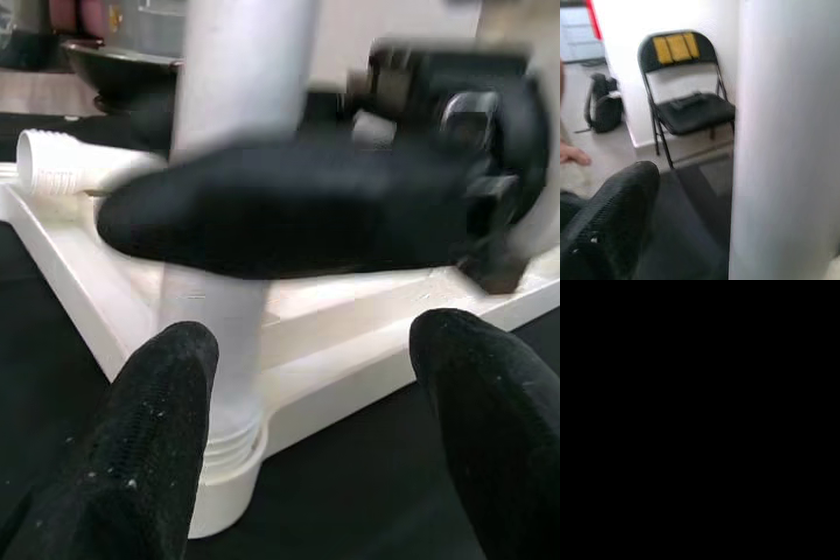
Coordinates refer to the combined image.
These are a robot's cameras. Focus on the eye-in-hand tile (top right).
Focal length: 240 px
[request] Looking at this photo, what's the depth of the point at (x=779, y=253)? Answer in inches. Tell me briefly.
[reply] Measured from the camera, the point at (x=779, y=253) is 2.6 inches away.
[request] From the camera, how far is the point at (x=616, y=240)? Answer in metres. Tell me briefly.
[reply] The point at (x=616, y=240) is at a depth of 0.063 metres.
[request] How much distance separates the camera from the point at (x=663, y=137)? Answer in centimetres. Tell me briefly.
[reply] In this image, the depth of the point at (x=663, y=137) is roughly 101.7 centimetres.
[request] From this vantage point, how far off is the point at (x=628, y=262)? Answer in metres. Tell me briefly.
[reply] In camera coordinates, the point at (x=628, y=262) has a depth of 0.069 metres.
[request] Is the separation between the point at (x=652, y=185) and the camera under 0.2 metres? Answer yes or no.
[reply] yes
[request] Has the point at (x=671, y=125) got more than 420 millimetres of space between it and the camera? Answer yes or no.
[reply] yes
